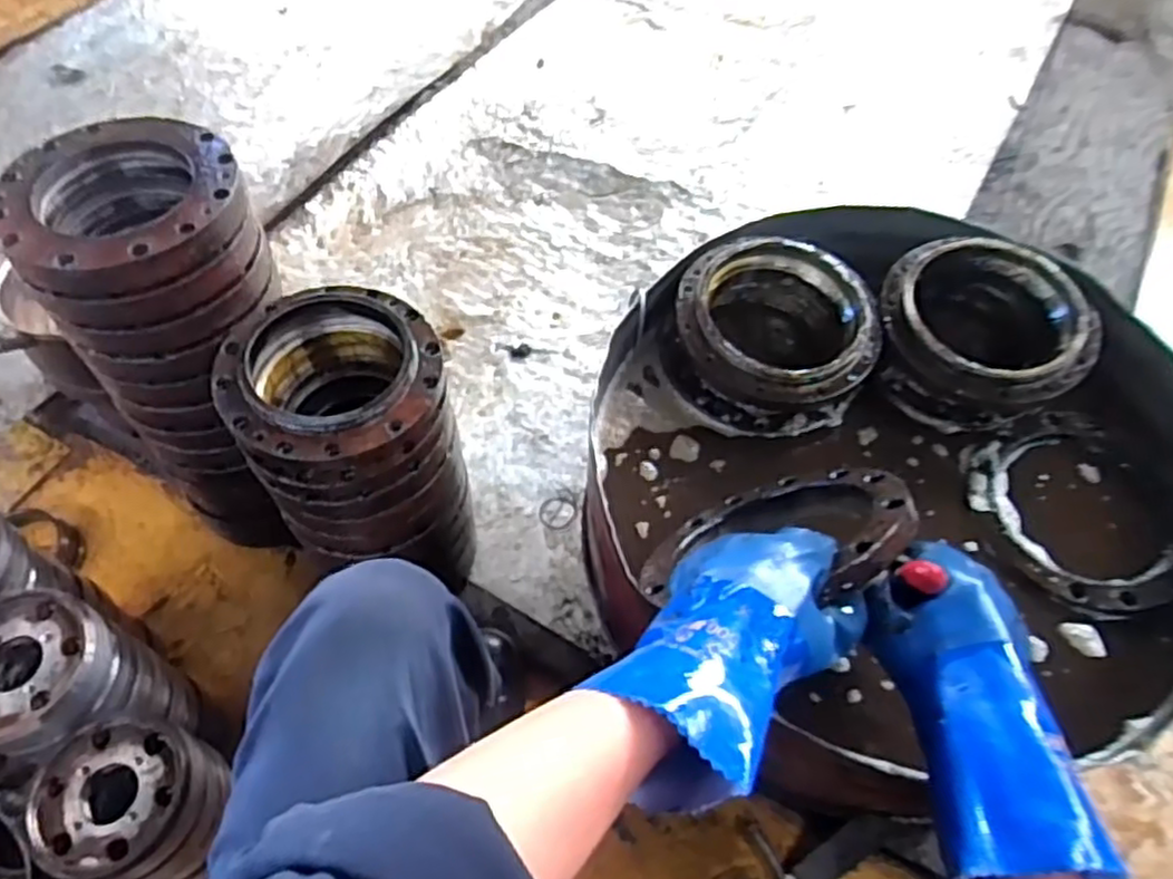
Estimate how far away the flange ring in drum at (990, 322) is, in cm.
78.2
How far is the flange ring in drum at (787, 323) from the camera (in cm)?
79.1
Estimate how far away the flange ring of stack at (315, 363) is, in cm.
72.4
